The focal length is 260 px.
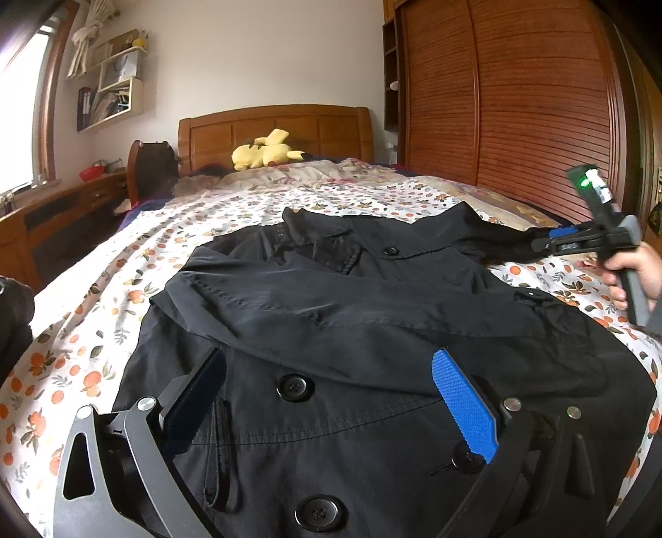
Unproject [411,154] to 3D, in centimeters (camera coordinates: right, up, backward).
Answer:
(54.9, 82.8, -149.0)

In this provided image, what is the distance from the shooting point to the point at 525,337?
16.0 centimetres

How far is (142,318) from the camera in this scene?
259 millimetres

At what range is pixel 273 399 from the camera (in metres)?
0.165

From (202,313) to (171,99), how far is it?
208.4cm

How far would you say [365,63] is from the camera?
1.530 metres

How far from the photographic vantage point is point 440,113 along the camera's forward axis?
1101mm

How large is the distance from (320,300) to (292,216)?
300 mm

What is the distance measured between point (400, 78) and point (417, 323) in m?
1.818

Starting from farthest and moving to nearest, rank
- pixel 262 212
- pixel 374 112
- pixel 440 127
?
pixel 374 112 → pixel 440 127 → pixel 262 212

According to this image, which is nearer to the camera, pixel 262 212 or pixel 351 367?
pixel 351 367

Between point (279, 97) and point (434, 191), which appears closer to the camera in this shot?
point (434, 191)

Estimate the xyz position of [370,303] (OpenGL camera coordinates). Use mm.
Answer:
(43, -26, -260)

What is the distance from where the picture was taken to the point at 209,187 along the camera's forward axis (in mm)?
1265

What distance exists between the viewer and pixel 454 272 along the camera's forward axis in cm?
32.1

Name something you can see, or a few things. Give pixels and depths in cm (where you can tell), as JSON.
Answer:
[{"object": "slatted wooden wardrobe", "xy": [517, 104]}, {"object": "yellow plush toy", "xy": [265, 153], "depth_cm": 147.8}, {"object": "dark chair", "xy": [153, 170], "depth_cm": 105.7}, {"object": "large black coat", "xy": [352, 331], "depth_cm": 22.4}, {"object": "wooden headboard", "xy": [281, 124], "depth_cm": 159.3}, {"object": "wooden desk", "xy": [62, 215]}]

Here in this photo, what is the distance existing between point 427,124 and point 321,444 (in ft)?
5.369

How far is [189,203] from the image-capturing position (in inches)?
36.94
